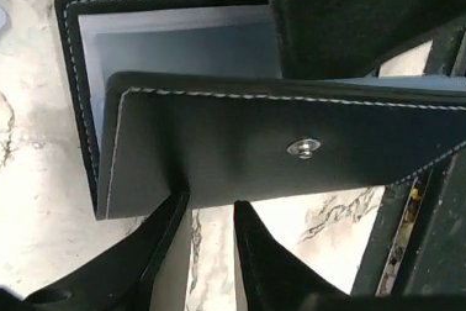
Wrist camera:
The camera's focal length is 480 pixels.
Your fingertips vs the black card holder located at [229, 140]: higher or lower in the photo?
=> Lower.
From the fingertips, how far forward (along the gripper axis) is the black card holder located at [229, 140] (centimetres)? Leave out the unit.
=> 0.6
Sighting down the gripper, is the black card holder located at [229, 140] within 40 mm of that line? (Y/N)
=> Y.
